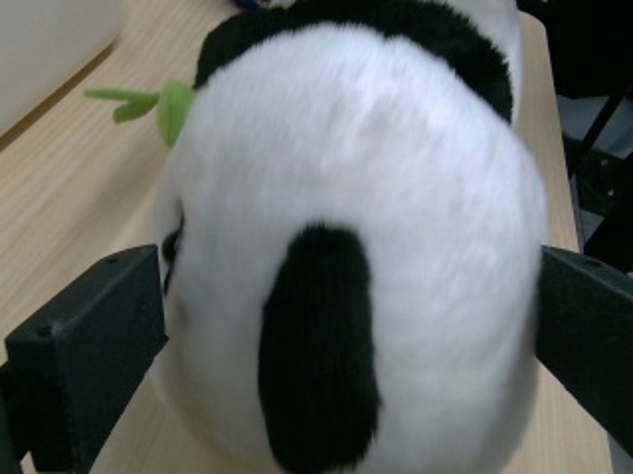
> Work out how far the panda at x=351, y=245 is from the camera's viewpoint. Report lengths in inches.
3.1 inches
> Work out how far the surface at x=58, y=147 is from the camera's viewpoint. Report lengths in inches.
9.2 inches
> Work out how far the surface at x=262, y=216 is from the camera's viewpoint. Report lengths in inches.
3.2 inches
